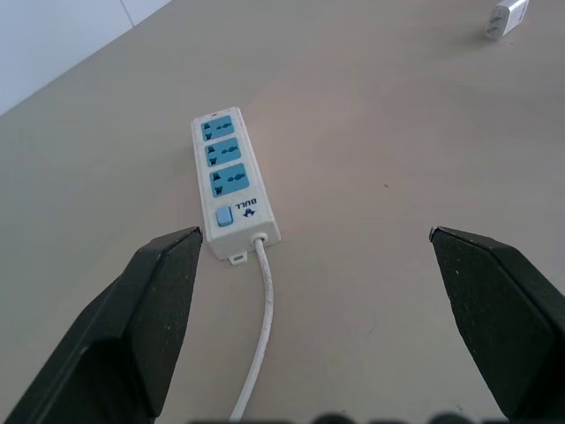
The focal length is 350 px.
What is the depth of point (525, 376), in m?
0.065
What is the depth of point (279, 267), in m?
0.279
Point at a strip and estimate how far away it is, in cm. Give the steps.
Position in the image: (230, 184)
Endpoints: (201, 196), (260, 177)
Size in the image = sqrt((260 - 201)**2 + (196 - 177)**2) = 62 px
Actual size ~ 5.0 cm
Depth = focal length * actual size / size in the image = 350 * 5.0 / 62 = 28.2 cm
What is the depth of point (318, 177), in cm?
33.7
